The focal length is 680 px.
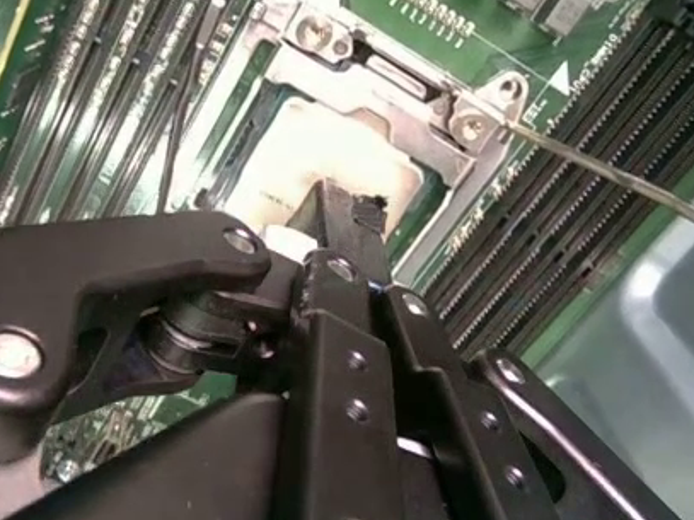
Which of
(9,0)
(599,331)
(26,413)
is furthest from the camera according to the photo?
(599,331)

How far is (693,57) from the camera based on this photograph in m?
0.172

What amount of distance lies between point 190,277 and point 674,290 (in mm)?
147

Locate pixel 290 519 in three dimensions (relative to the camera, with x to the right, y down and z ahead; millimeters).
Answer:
(-6, 25, 65)

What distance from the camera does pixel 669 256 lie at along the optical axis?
19.9 cm

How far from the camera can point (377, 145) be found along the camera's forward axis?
17.3cm

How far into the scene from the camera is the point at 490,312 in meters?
0.205

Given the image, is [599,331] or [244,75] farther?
[599,331]

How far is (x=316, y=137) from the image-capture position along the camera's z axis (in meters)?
0.171

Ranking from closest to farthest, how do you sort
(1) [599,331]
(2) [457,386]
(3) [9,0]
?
(2) [457,386]
(3) [9,0]
(1) [599,331]

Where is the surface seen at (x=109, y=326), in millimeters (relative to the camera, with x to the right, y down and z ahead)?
(-33, 9, 90)

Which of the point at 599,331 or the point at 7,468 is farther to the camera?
the point at 599,331

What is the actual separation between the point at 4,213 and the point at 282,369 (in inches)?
4.61

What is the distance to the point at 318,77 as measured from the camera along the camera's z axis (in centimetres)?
16.4

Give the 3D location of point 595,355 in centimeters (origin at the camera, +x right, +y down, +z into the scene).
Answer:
(7.1, 2.8, 20.1)

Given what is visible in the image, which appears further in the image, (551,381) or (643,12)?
(551,381)

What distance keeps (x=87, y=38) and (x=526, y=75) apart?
0.110 metres

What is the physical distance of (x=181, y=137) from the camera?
174 millimetres

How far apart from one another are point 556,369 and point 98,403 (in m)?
0.153

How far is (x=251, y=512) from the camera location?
70 millimetres

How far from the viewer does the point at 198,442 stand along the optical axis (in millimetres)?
74
